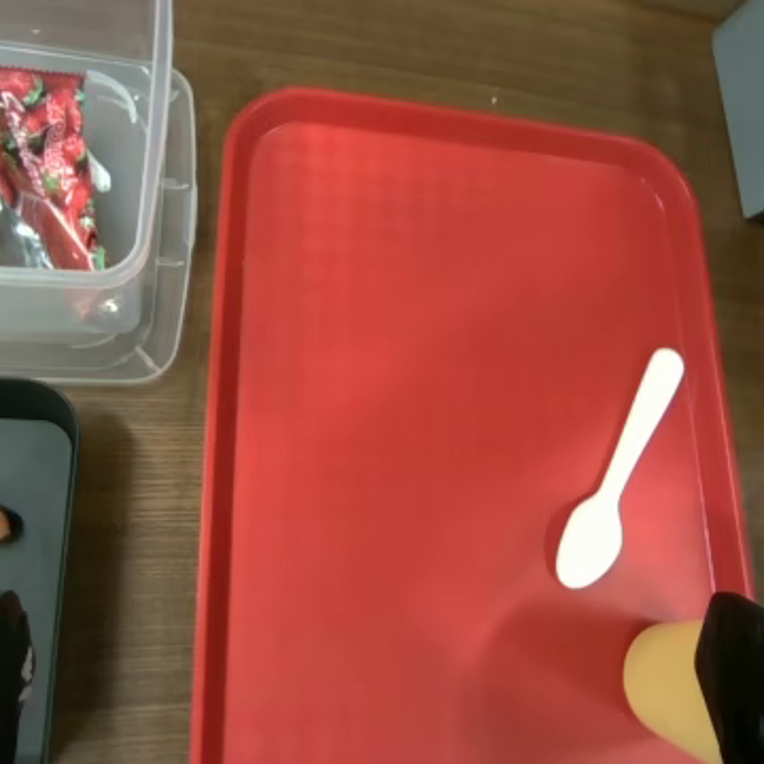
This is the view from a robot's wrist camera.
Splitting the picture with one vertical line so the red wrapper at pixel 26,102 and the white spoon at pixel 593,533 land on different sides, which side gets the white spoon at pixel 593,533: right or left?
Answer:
right
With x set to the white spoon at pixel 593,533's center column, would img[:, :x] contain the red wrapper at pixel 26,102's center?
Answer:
yes
